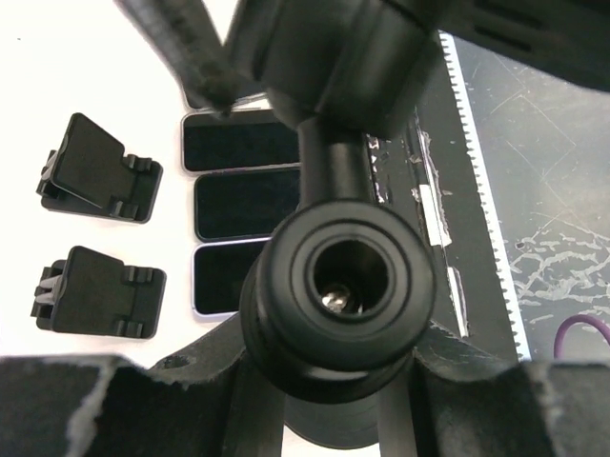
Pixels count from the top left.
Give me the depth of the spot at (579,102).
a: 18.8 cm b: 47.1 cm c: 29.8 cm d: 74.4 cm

b

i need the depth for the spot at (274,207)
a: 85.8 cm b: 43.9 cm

b

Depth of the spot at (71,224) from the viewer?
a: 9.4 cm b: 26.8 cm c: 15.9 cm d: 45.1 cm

d

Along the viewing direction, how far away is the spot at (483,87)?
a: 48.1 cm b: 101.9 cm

a

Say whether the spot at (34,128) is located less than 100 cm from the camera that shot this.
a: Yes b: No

a

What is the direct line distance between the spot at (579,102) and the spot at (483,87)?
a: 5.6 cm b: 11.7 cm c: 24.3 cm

b

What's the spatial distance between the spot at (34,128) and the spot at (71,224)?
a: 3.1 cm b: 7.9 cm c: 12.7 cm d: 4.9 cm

c

